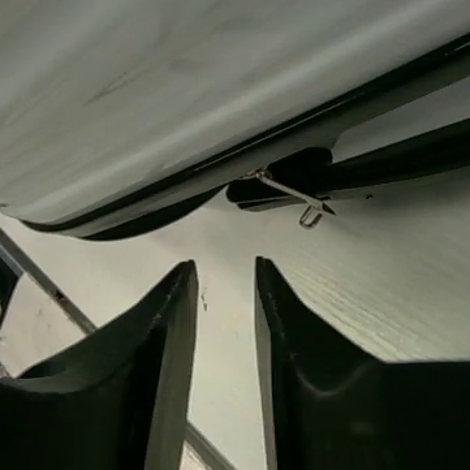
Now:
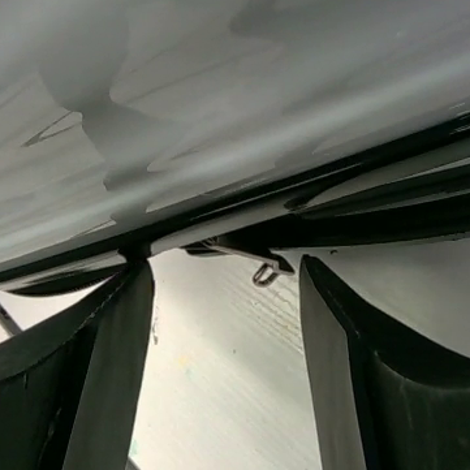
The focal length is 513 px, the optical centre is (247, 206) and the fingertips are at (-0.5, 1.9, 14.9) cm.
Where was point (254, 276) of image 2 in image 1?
[300, 219]
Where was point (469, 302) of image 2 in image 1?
out of view
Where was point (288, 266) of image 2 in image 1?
[329, 208]
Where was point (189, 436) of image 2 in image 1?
[241, 393]
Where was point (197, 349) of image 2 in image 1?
[243, 312]
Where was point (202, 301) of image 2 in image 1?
[248, 262]
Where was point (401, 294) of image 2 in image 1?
[433, 236]
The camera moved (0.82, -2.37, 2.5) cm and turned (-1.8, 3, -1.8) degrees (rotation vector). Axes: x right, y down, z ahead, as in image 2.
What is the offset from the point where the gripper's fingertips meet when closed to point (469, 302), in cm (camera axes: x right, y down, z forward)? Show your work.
Match in image 1: out of view, so can't triangulate
Depth by eye ≈ 20.1 cm
Right of the camera = (x - centre x) × depth / focal length = (469 - 247) × 20.1 / 513 = 8.7 cm
Down from the camera = (y - centre y) × depth / focal length = (302 - 206) × 20.1 / 513 = 3.8 cm
From the fingertips = (right, down, depth) - fingertips = (8.7, 3.8, 20.1) - (-0.5, 1.9, 14.9) = (9.2, 1.9, 5.2) cm
Between the fingers? no
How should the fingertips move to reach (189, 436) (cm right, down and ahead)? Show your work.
Match in image 1: (241, 393)
Lens distortion: small
Without the rotation = (241, 393) rotated by (1.8, -3, 1.8) degrees = (209, 375)
Disparity in y = 375 - 436 = -61 px
Pixels from centre = 375 - 206 = 169 px
Depth = (focal length × move down - pixels from centre × move ahead) / disparity = (513 × (-2.37) - 169 × 2.5) / (-61) = (-1215.81 - 422.5) / (-61) = -1638.31 / (-61) = 26.9 cm
Right of the camera ≈ -3.1 cm
Down from the camera ≈ 12.2 cm
From the fingertips = (right, down, depth) - fingertips = (-3.1, 12.2, 26.9) - (-0.5, 1.9, 14.9) = (-2.6, 10.3, 12.0) cm
Between the fingers? no
